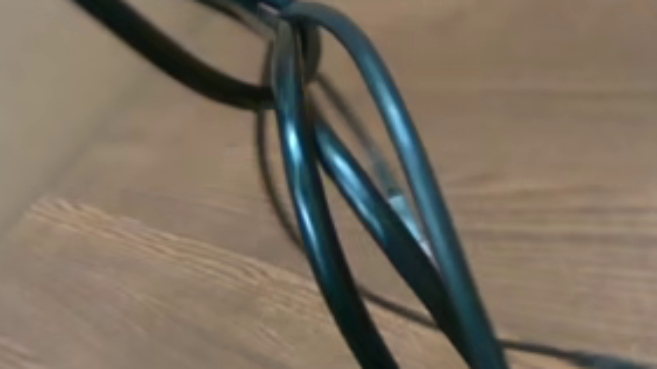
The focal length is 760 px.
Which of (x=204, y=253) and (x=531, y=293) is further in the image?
(x=204, y=253)

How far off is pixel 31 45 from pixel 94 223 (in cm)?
30.8

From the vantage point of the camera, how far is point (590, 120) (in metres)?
0.550

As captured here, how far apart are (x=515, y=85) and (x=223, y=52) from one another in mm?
502

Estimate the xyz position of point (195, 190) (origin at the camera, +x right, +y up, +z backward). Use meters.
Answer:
(-0.138, -0.006, -0.788)

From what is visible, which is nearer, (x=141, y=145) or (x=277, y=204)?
(x=277, y=204)

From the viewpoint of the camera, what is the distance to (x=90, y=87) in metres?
1.074

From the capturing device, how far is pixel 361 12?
87.9cm

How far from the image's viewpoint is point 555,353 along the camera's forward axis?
16.98 inches

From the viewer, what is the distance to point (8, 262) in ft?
2.977

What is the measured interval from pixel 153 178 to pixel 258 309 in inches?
12.56

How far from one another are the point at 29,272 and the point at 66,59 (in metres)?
0.331

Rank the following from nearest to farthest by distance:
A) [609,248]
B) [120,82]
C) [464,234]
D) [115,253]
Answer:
[609,248] → [464,234] → [115,253] → [120,82]

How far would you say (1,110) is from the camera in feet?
3.298

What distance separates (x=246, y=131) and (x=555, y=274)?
432 mm

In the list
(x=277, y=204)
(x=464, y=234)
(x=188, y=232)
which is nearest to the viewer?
(x=464, y=234)

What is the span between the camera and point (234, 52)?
3.284ft

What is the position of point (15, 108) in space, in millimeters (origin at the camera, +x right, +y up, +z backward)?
(-422, 103, -1015)

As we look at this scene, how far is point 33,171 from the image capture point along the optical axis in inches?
41.10

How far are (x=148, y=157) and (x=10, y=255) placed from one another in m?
0.207

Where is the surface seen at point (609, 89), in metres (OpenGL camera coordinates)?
(0.208, 0.071, -0.562)

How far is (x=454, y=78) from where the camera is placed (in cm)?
68.0

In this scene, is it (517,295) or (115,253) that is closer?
(517,295)
